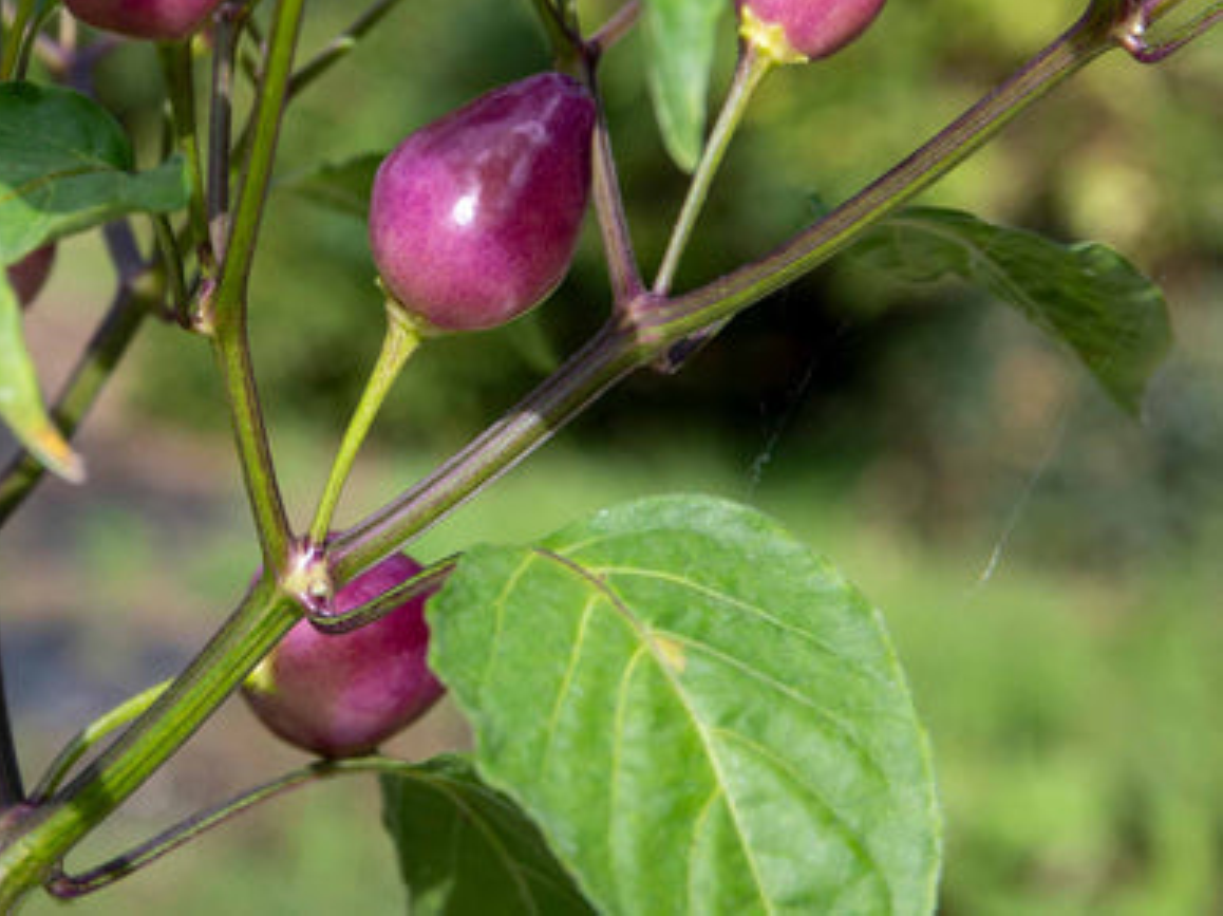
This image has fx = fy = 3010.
camera distance the surface at x=777, y=30 minus the surface at x=682, y=686 = 0.041 metres
the plant stem at x=704, y=309 observed depth = 0.266 metres
Euclidean distance the dark purple fruit at x=486, y=204 to the surface at x=540, y=657 = 0.042 metres
the dark purple fruit at x=486, y=204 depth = 0.267 metres
the surface at x=96, y=172 z distance from camera = 0.260 metres
